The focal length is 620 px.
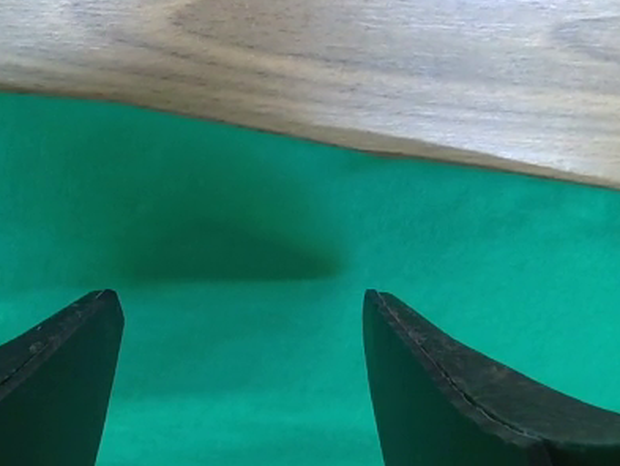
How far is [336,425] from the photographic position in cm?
19.8

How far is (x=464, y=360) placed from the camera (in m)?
0.10

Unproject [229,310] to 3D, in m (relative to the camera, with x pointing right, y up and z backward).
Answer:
(-0.023, -0.022, -0.177)

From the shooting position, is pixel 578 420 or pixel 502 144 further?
pixel 502 144

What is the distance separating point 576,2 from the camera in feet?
0.52

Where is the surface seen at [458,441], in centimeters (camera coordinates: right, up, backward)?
(1.9, -2.7, -8.2)

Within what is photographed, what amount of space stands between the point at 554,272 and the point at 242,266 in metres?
0.09

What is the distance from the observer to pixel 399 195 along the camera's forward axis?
171 millimetres

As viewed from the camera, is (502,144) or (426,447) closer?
(426,447)

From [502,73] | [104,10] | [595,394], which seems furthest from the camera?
[595,394]

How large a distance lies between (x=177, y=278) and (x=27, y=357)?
75 mm

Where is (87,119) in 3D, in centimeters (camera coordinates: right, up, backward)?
(-5.5, 2.8, -14.9)

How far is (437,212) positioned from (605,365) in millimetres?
85

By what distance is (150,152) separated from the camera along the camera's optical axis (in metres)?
0.15

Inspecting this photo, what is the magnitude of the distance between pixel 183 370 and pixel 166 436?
25 millimetres

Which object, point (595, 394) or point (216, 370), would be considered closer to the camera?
point (216, 370)

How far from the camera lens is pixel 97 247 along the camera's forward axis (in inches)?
6.42

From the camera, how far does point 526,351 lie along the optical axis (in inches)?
7.91

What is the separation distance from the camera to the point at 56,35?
0.460ft

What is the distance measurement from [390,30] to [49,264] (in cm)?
10.8

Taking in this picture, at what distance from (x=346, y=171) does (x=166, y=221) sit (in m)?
0.05

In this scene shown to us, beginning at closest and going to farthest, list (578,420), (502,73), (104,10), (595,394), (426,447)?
(578,420) < (426,447) < (104,10) < (502,73) < (595,394)

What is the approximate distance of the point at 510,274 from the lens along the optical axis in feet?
0.62
